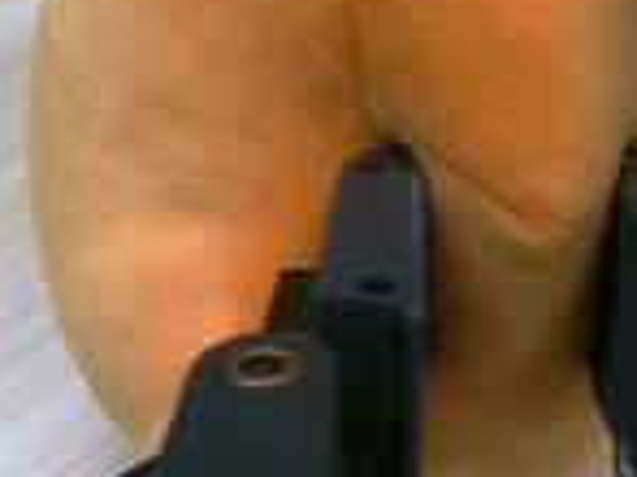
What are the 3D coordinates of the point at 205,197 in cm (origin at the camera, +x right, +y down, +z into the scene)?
(-1.2, -0.5, 10.3)

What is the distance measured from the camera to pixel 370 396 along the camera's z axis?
7.8 cm

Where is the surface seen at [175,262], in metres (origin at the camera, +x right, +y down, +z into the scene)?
(-0.015, 0.002, 0.105)

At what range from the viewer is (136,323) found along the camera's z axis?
0.107 m

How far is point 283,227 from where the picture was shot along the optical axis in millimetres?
102

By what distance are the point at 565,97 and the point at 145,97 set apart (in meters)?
0.044

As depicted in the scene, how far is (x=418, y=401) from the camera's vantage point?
7.9 centimetres

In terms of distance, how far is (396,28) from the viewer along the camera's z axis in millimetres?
91

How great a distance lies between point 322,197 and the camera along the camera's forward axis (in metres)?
0.101

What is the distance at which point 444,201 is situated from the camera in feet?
0.311

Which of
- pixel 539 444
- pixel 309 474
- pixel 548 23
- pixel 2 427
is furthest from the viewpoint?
pixel 2 427

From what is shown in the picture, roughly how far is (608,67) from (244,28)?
0.037 m

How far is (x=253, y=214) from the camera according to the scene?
0.102 m

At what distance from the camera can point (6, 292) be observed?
0.199m

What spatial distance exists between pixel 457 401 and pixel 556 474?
0.110ft

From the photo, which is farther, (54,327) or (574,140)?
(54,327)

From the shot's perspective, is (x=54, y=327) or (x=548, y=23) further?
(x=54, y=327)

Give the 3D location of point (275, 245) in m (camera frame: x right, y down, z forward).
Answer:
(-0.004, 0.001, 0.102)

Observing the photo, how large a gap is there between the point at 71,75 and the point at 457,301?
49 millimetres

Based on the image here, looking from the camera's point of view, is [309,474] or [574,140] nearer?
[309,474]

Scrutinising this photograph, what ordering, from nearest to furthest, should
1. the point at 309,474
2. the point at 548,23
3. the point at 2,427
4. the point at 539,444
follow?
the point at 309,474, the point at 548,23, the point at 539,444, the point at 2,427
